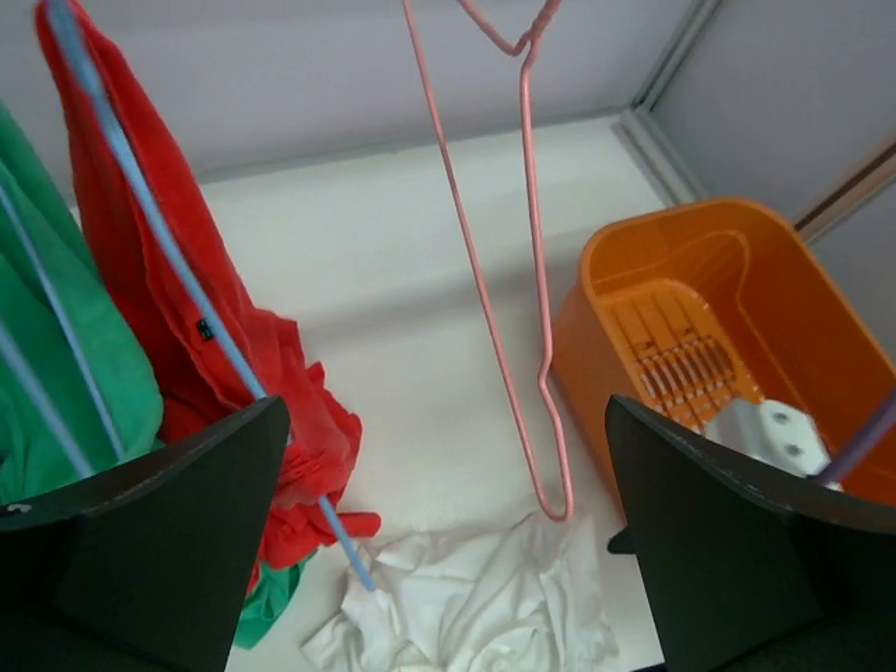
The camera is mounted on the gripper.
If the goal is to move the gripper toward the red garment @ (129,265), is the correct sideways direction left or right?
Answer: left
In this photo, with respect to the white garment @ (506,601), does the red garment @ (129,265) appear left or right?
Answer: left
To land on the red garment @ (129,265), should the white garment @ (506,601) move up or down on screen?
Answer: up
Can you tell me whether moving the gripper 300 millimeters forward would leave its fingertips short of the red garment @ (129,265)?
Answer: nope
